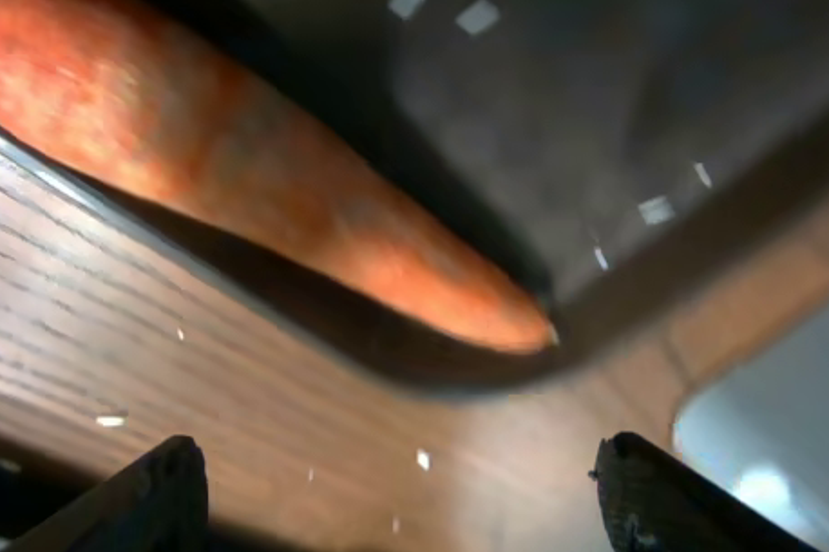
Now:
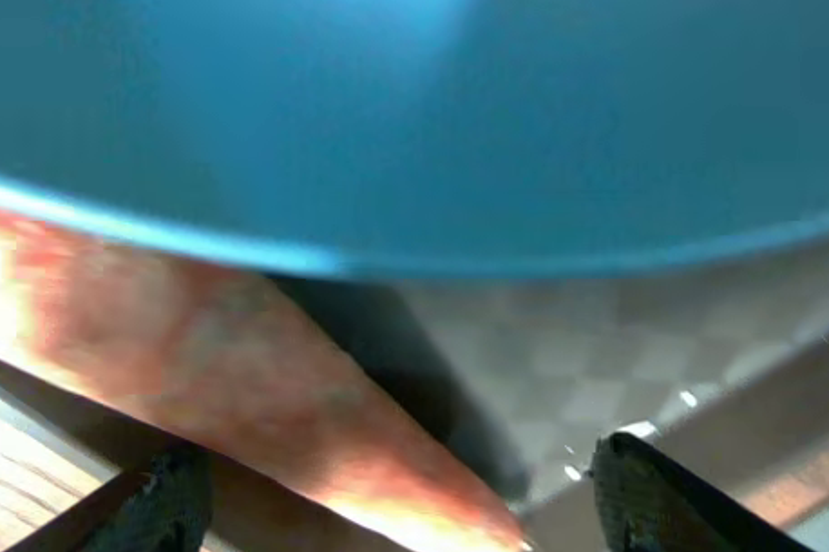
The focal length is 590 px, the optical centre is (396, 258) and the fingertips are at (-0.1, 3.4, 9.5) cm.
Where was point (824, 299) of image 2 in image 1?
out of view
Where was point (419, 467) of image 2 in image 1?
[438, 264]
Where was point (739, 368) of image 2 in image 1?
[750, 142]
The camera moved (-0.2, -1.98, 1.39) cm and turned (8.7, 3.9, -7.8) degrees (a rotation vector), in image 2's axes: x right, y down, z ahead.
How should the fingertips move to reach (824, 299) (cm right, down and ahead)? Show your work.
Match in image 1: out of view, so can't triangulate
Estimated depth ≈ 12.6 cm
Right of the camera ≈ 9.3 cm
Down from the camera ≈ 0.9 cm
From the fingertips = (right, down, depth) - fingertips = (9.3, 0.9, 12.6) - (-0.1, 3.4, 9.5) = (9.4, -2.5, 3.1) cm
Between the fingers? no
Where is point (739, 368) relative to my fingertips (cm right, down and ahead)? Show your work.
Match in image 1: (750, 142)
Lens distortion: small
With the camera's turn undone = (750, 142) rotated by (-8.7, -3.9, 7.8) degrees = (700, 279)
Parallax in y = 279 - 368 = -89 px
Pixels from centre = 279 - 258 = 21 px
Depth = (focal length · move down - pixels from centre · move ahead) / parallax = (590 · (-1.98) - 21 · 1.39) / (-89) = (-1168.2 - 29.19) / (-89) = -1197.39 / (-89) = 13.5 cm
Right of the camera = (x - centre x) · depth / focal length = (739 - 396) · 13.5 / 590 = 7.8 cm
Down from the camera = (y - centre y) · depth / focal length = (368 - 258) · 13.5 / 590 = 2.5 cm
From the fingertips = (right, down, depth) - fingertips = (7.8, 2.5, 13.5) - (-0.1, 3.4, 9.5) = (7.9, -0.9, 4.0) cm
Between the fingers? no
